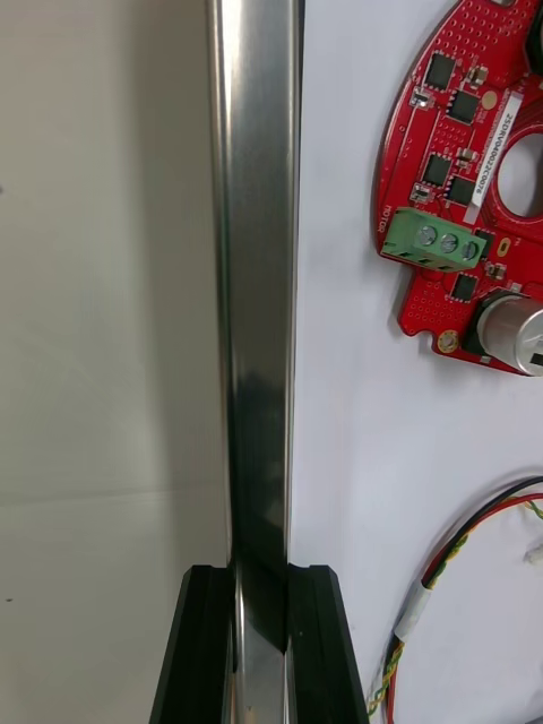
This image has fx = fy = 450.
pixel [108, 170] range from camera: 10.3 cm
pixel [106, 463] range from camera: 12.8 cm
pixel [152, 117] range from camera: 10.1 cm
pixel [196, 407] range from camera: 12.9 cm
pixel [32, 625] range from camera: 14.4 cm
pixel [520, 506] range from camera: 17.6 cm
